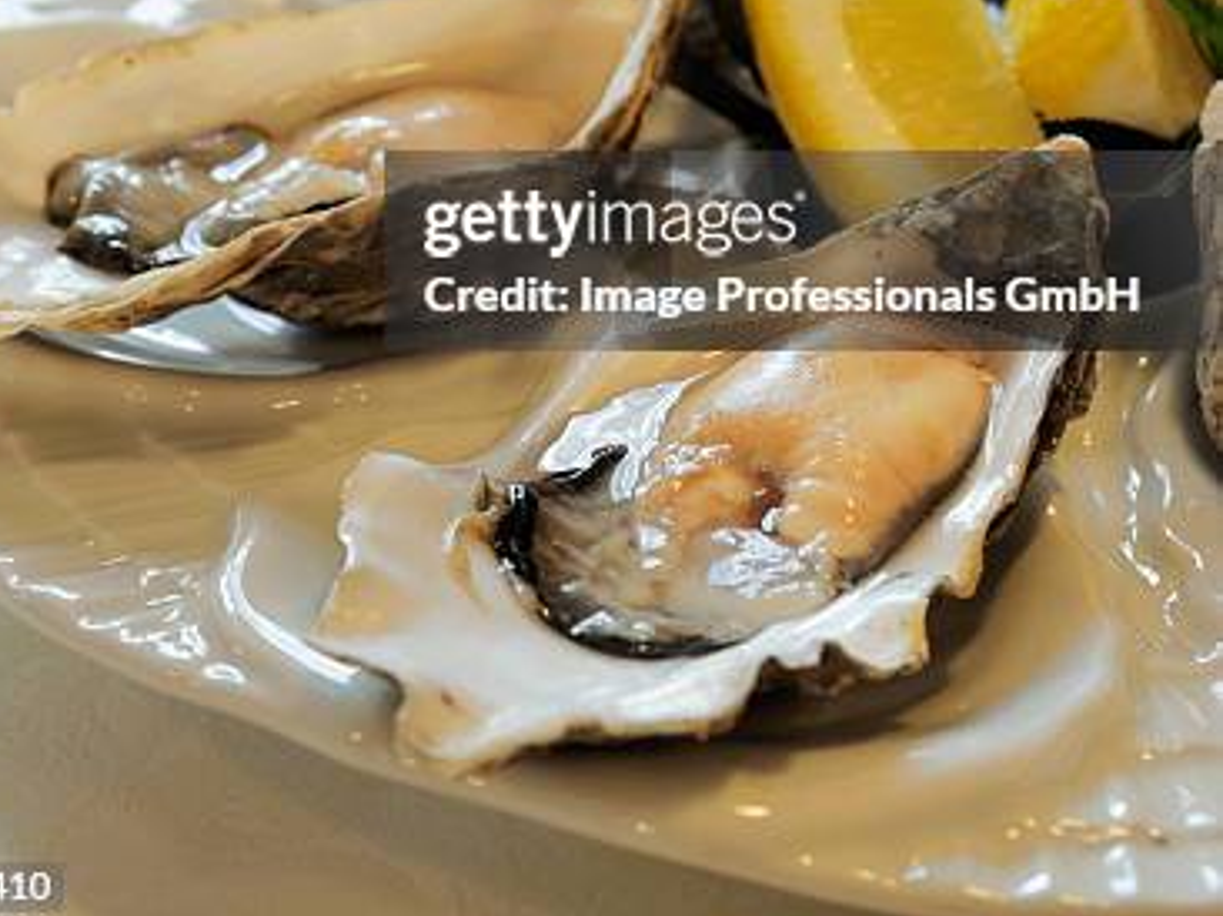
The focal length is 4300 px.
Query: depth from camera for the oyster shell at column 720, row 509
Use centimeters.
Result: ~49.3 cm
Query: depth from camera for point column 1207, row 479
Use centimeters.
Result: ~50.9 cm
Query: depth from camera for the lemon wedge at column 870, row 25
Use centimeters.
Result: ~55.9 cm
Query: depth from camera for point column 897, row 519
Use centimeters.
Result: ~48.6 cm
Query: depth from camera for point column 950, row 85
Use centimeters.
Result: ~55.5 cm
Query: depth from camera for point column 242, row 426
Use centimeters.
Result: ~51.4 cm
